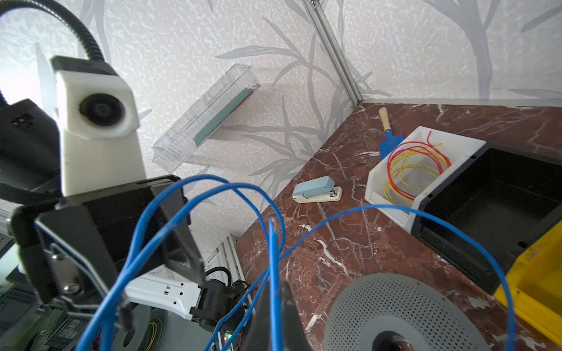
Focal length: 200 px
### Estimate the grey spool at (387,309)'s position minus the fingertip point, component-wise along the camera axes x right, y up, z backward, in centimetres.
(16.7, -13.0, -19.4)

